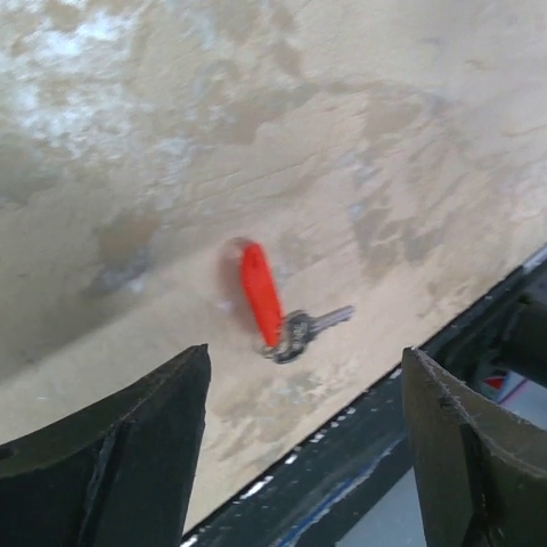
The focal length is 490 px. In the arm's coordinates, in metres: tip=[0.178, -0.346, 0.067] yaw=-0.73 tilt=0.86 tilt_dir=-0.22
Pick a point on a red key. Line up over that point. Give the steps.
Red key: pixel (254, 270)
Going straight down, the gripper lands at: (201, 295)
Error right in the image ≈ 0.022 m
Error up in the image ≈ 0.004 m
Image right, in the arm's axes = (cos(yaw), sin(yaw)) = (cos(-0.73), sin(-0.73)) = (0.745, -0.667)
Image up, in the arm's axes = (-sin(yaw), cos(yaw)) = (0.667, 0.745)
Move = error right × image right + error up × image up = 0.022 × (0.745, -0.667) + 0.004 × (0.667, 0.745) = (0.019, -0.012) m
New position = tip + move = (0.178, -0.346) + (0.019, -0.012) = (0.197, -0.358) m
Distance to move = √(0.019² + (-0.012)²) = 0.022 m
Lined up before the move (within 0.02 m)? 0.022 ≥ 0.02, so no
